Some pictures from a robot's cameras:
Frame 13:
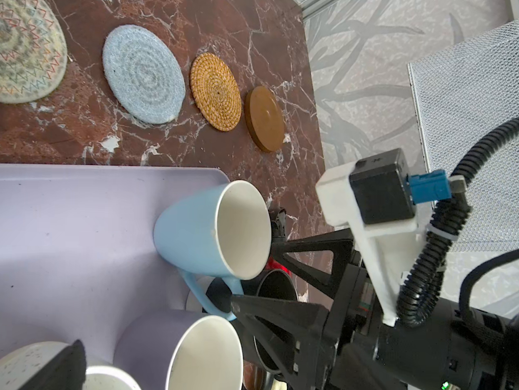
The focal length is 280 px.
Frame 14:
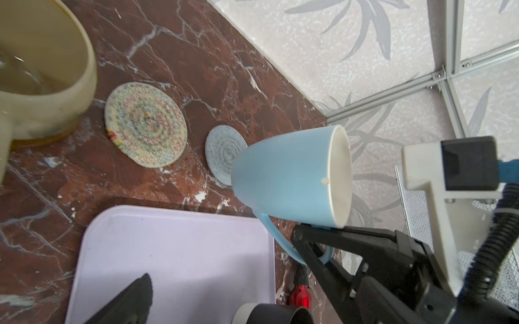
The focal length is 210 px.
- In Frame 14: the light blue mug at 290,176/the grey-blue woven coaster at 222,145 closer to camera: the light blue mug
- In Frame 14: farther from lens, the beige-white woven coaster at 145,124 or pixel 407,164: the beige-white woven coaster at 145,124
